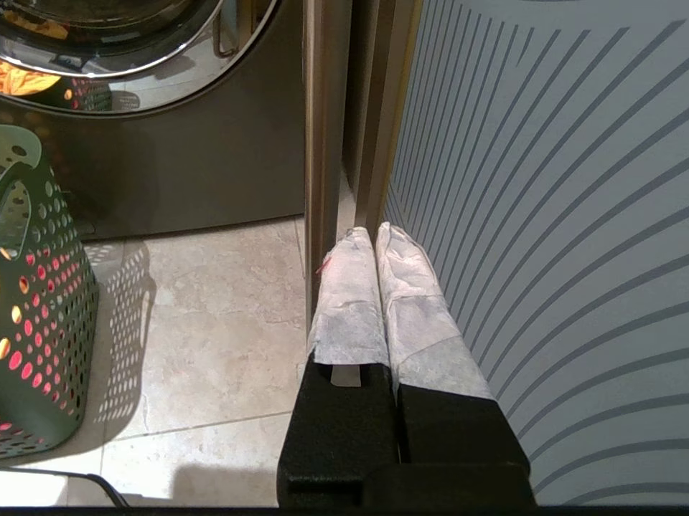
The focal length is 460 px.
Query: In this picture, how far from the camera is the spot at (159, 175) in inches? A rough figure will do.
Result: About 30 inches from the camera.
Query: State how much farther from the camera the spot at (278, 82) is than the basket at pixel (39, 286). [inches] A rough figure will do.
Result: Looks like 5 inches.
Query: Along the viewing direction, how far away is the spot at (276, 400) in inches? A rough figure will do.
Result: The camera is 29 inches from the spot at (276, 400).
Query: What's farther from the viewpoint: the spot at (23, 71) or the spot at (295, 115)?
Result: I'd go with the spot at (295, 115).
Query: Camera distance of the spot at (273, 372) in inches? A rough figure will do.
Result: I'd say 30 inches.
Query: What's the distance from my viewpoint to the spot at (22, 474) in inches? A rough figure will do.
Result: Looks like 25 inches.
